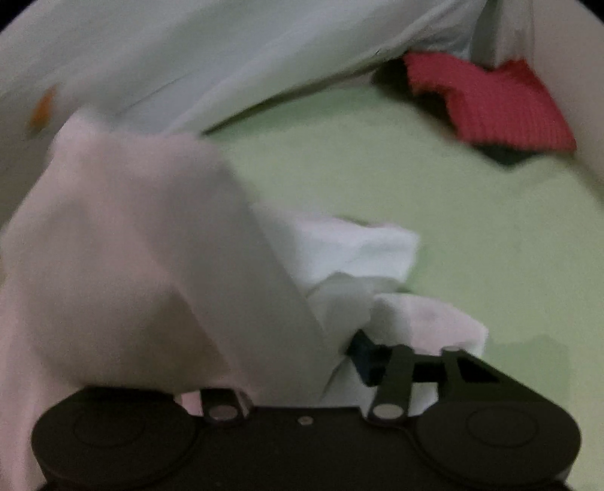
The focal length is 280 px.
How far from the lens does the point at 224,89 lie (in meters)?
0.269

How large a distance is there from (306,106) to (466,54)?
0.335 meters

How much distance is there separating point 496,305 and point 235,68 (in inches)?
13.34

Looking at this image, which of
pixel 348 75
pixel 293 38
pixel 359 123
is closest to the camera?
pixel 293 38

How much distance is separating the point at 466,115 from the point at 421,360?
0.308 m

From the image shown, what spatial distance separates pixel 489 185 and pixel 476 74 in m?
0.195

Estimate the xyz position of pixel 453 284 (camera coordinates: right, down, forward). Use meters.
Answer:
(0.102, 0.016, 0.181)

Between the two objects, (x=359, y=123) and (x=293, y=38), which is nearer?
(x=293, y=38)

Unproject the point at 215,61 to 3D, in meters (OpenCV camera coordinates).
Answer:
(-0.102, -0.216, 0.235)

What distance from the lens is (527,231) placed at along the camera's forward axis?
0.674 feet

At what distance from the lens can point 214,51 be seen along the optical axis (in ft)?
0.736

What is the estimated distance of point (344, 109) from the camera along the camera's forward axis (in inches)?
13.92

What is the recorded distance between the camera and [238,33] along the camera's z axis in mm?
217

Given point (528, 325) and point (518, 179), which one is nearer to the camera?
point (528, 325)

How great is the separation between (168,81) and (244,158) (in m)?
0.129

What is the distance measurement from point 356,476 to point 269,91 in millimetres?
362

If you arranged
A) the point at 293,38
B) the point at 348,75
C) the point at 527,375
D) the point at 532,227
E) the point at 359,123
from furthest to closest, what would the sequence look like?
the point at 348,75 → the point at 359,123 → the point at 293,38 → the point at 532,227 → the point at 527,375

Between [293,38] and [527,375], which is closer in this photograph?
[527,375]

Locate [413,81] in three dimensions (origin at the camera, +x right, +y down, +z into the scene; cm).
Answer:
(14.3, -25.0, 31.3)

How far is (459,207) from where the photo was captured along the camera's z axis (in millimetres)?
226

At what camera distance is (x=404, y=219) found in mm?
220

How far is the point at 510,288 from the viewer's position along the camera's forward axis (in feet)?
0.570

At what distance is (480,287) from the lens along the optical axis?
17.7 cm
